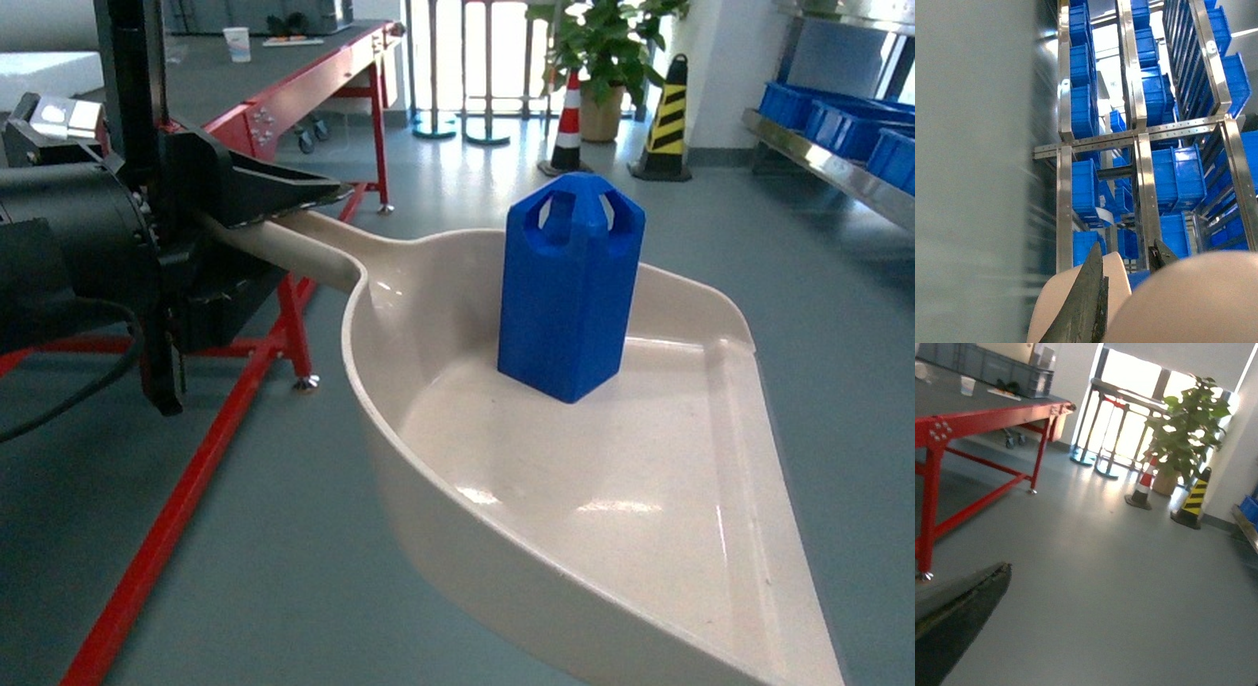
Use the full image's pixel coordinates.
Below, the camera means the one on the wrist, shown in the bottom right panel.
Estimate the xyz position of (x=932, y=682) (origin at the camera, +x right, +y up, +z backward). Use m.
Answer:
(-0.038, -0.042, -0.082)

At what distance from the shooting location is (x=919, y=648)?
72mm

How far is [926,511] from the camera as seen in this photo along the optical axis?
53.05 inches

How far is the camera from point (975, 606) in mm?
87

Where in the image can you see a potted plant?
[1177, 441]

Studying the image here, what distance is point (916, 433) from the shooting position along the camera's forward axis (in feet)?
3.592

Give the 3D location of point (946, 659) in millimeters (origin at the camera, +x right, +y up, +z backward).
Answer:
(-35, -37, -83)

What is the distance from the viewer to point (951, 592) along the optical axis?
0.271 feet

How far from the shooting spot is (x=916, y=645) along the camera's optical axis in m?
0.072

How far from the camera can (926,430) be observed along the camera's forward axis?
113.4cm

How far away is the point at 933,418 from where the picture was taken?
1.158 meters
